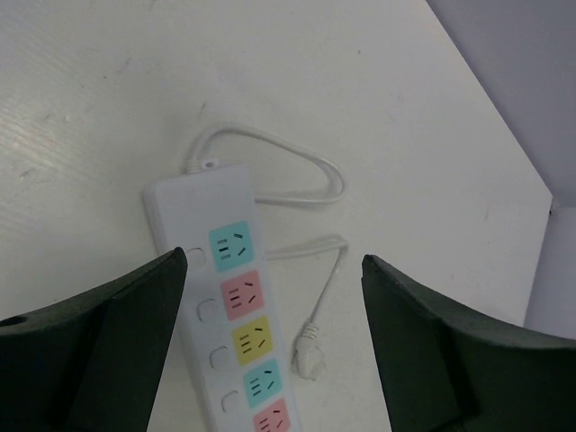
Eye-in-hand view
In a horizontally mirrored copy of this shot, the plug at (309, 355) sits on which side of the white power strip, left or right? Answer in JSON. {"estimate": "left"}
Suppose the plug gets towed away from the white power strip. Which side of the plug is at the back, right or left? Answer in JSON. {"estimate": "left"}
